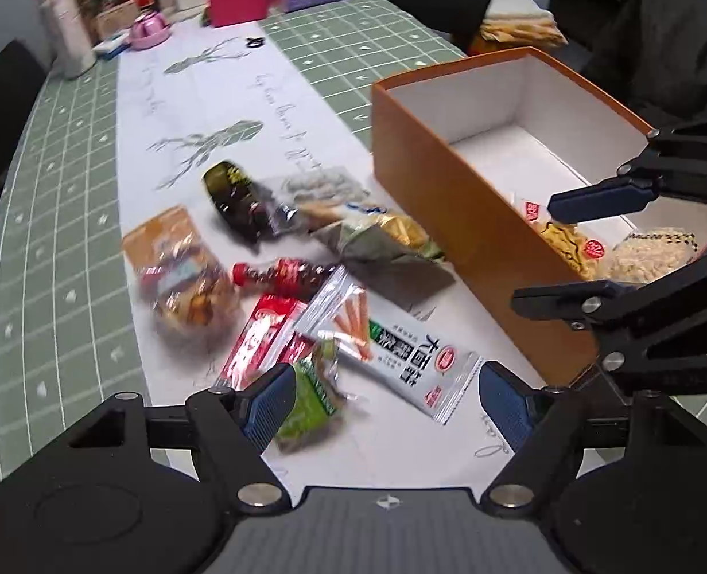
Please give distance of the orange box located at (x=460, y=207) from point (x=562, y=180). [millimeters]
199mm
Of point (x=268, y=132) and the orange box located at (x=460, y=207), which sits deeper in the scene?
Point (x=268, y=132)
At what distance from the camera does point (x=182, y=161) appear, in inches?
19in
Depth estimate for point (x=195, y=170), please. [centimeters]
47cm
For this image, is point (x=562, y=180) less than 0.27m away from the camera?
No
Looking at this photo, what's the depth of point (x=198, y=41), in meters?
0.69m
